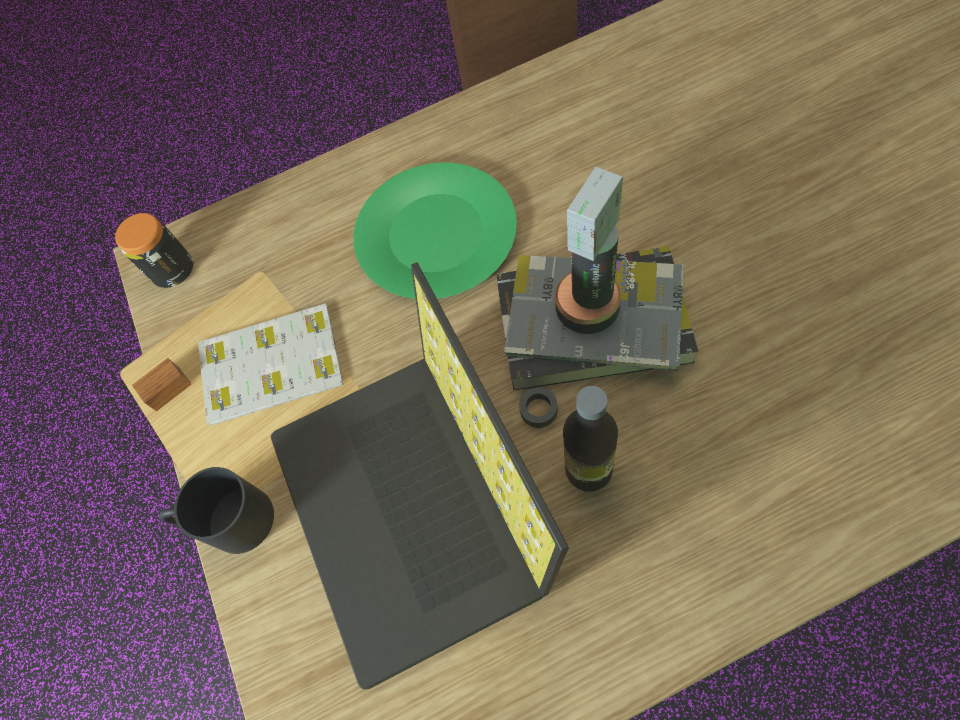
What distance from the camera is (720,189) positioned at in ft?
3.49

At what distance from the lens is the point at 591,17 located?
8.279 ft

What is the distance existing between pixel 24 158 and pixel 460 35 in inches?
66.00

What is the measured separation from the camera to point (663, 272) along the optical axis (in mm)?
962

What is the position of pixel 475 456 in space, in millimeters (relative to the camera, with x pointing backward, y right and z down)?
(-895, -6, 121)

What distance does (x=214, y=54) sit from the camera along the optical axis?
8.815 feet

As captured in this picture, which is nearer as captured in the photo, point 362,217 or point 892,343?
point 892,343

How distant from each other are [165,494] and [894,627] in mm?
1828

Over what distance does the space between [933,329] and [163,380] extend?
1.04 meters

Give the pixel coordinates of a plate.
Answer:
(435,229)

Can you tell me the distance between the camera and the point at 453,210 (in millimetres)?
1104

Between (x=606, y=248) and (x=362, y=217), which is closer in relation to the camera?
(x=606, y=248)

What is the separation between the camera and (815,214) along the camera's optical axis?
1026 millimetres

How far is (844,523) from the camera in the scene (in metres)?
0.84

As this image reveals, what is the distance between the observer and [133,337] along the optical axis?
217.7cm

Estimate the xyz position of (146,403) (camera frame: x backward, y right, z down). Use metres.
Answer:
(-0.995, -0.465, 0.061)

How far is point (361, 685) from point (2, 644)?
1515mm

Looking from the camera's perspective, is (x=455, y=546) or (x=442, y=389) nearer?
(x=455, y=546)
